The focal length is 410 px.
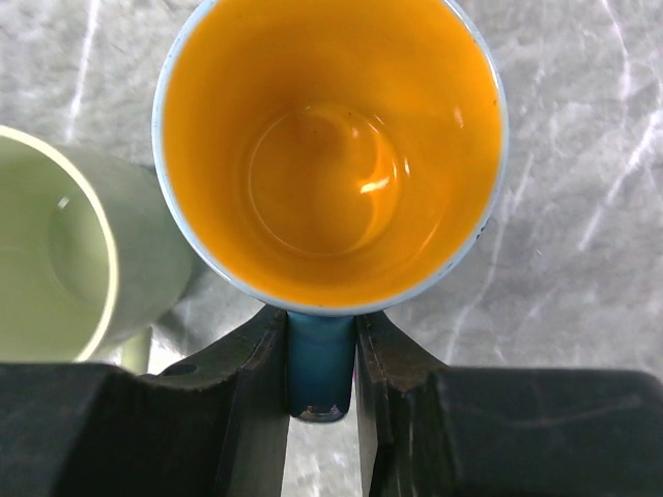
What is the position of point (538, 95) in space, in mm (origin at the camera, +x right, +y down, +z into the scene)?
(103, -78, 210)

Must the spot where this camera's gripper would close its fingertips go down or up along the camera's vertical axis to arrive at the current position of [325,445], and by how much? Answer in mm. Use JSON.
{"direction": "down", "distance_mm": 91}

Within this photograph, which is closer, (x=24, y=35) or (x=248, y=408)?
(x=248, y=408)

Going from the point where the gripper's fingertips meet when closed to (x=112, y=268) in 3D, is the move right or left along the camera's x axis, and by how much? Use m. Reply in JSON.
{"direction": "left", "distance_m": 0.064}

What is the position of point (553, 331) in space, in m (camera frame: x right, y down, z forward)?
(0.116, 0.046, 0.219)

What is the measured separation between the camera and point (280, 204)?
0.161 metres

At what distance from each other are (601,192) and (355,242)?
146 millimetres

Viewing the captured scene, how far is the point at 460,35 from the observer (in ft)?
0.309

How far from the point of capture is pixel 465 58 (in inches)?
3.83

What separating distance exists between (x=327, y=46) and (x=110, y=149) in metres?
0.145

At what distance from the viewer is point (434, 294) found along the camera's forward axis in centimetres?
21.6

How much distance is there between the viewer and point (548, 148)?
0.695 feet

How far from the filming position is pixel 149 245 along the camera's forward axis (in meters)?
0.147

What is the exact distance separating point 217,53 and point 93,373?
93 millimetres

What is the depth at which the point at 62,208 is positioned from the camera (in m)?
0.203

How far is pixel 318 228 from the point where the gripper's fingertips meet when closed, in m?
0.029

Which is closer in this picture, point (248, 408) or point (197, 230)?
point (248, 408)

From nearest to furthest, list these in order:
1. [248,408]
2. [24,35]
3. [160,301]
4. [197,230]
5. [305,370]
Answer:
[248,408] < [197,230] < [305,370] < [160,301] < [24,35]

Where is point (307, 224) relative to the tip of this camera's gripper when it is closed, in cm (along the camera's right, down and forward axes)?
(-0.8, -2.7, 1.4)

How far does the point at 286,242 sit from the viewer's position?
0.163m

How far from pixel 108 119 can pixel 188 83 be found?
136mm

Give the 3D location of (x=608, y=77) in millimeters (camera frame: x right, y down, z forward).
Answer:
(140, -88, 210)

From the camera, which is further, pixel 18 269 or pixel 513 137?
pixel 513 137

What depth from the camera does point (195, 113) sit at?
0.352ft

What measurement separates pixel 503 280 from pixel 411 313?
0.172ft

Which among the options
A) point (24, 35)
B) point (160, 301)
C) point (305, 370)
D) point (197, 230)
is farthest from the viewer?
point (24, 35)

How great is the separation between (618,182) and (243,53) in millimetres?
203
